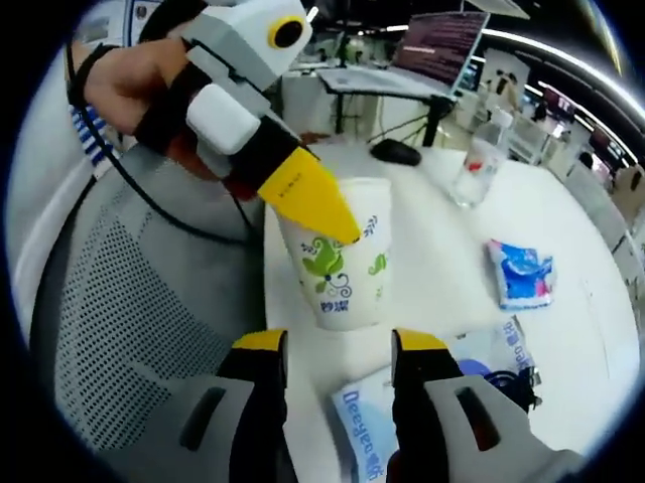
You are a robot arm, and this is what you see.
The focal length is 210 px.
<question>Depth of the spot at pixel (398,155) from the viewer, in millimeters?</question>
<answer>roughly 368 mm</answer>
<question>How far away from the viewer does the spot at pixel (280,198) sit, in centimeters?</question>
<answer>roughly 8.8 cm</answer>
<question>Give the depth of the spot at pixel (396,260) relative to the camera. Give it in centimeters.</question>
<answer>roughly 23.1 cm</answer>
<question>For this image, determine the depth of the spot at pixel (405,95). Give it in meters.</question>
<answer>roughly 0.309 m</answer>
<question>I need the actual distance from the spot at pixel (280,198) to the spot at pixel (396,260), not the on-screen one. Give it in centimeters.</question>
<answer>roughly 17.6 cm</answer>
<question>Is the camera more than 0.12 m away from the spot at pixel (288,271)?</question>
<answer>yes</answer>
